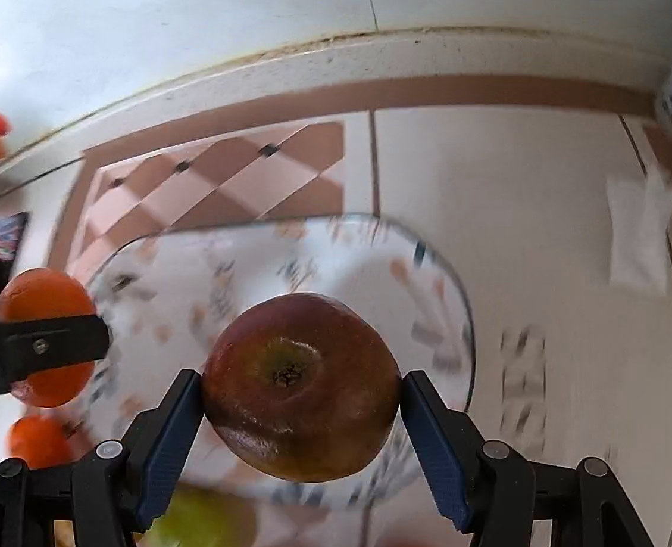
> What is the distance between the camera and pixel 228,544?
By my estimate, pixel 228,544 is 16.1 cm from the camera.
> Looking at this photo, what's the depth of pixel 37,131?
By my estimate, pixel 37,131 is 30.9 cm from the camera.
> From this vantage point, how far off is pixel 422,538?
From where the picture was taken, pixel 422,538 is about 16.4 cm away.
> Tell me the distance between the camera and pixel 346,469.
The range from the camera to pixel 346,469 is 9.8 cm.
